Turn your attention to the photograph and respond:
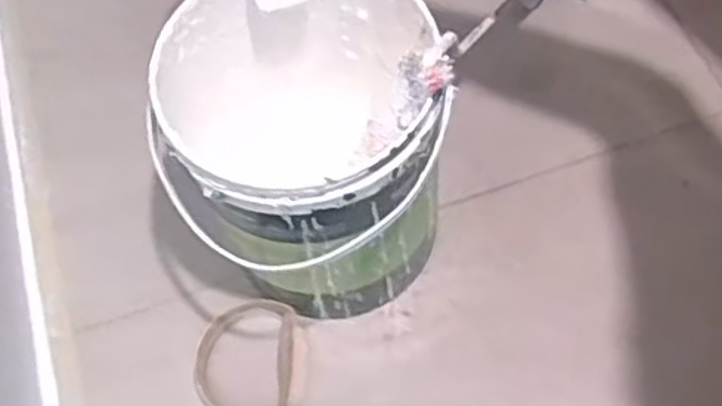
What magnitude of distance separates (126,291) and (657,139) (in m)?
0.445

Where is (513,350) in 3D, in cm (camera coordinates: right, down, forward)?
(11.2, 10.9, 61.6)

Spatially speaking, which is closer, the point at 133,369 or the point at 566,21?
the point at 133,369

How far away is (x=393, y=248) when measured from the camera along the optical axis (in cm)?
56.0

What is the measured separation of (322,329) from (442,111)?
0.715 feet

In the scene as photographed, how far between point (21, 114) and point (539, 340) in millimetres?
482

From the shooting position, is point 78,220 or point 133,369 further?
point 78,220

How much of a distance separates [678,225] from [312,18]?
0.323 m

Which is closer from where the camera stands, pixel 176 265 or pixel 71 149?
pixel 176 265

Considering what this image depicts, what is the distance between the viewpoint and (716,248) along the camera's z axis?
2.057 feet

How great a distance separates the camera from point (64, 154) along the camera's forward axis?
0.718 metres

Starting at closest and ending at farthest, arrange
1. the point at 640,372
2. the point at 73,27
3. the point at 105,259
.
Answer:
the point at 640,372 < the point at 105,259 < the point at 73,27

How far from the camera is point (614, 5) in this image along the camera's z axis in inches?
29.22

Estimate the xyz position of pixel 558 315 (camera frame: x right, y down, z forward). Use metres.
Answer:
(0.149, 0.084, 0.625)

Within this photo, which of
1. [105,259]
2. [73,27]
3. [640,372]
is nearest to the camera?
[640,372]

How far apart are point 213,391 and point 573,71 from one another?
0.398 meters

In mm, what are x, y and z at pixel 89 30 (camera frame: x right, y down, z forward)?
(-256, -163, 786)

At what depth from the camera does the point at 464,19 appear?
742 millimetres

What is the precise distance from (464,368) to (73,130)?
1.288ft

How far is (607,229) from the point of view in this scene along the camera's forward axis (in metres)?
0.646

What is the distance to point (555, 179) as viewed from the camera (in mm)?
670

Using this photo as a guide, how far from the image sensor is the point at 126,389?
61.7 cm

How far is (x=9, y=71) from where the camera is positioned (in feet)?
2.520
